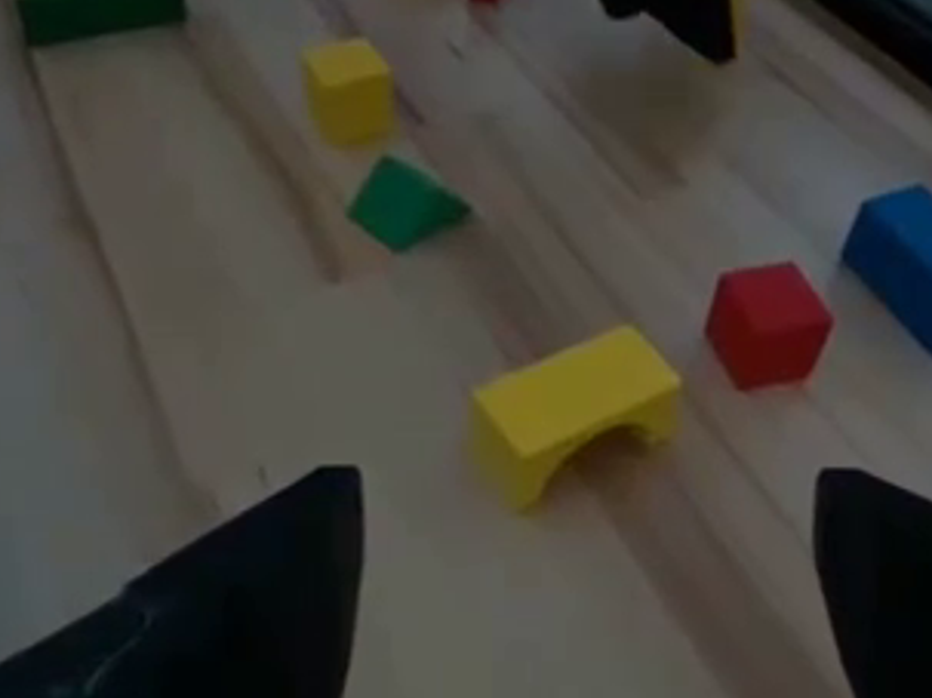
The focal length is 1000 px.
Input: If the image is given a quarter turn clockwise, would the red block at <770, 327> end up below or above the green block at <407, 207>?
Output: Below
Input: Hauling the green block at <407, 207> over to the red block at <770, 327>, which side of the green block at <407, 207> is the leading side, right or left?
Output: Right
